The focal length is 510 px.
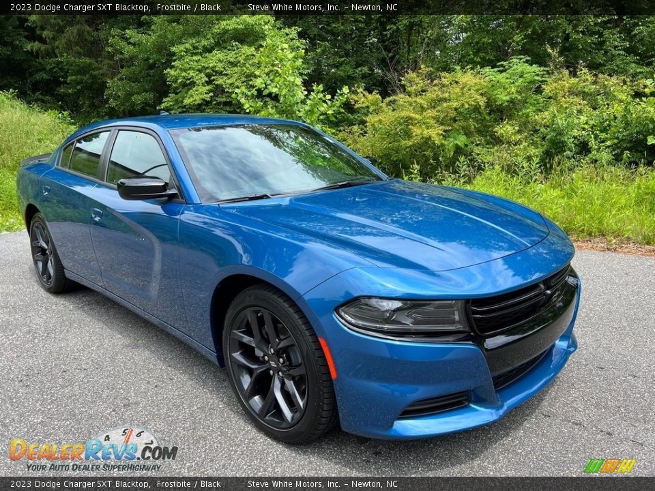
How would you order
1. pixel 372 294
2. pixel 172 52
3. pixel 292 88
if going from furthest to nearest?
1. pixel 172 52
2. pixel 292 88
3. pixel 372 294

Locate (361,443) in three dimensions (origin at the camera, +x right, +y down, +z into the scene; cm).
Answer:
(16, 93, 240)

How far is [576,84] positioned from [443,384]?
9.87 metres

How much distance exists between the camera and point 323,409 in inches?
85.0

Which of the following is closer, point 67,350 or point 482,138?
point 67,350

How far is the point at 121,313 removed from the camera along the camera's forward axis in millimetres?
4059

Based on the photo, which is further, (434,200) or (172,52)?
(172,52)

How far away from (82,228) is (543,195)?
17.9 ft

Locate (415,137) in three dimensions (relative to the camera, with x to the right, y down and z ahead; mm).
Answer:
(1481, -1827, 8656)

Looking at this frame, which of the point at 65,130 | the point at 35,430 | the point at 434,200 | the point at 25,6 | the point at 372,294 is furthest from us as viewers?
the point at 25,6

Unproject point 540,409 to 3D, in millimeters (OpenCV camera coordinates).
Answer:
(1085, 838, 2615)

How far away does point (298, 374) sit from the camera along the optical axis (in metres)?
2.24

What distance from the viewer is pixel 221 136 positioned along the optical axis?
3.30m

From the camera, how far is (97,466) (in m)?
2.30

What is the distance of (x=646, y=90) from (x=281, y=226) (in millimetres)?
7998

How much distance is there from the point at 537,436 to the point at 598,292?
232 cm

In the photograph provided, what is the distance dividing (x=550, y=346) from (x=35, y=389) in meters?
2.82

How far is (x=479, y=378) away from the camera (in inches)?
80.7

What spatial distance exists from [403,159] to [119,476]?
25.6 feet

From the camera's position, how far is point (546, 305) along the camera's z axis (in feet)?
7.57

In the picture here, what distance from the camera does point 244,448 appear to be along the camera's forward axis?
238 cm

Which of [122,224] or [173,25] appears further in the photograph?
[173,25]

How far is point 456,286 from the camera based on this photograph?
2.02 metres
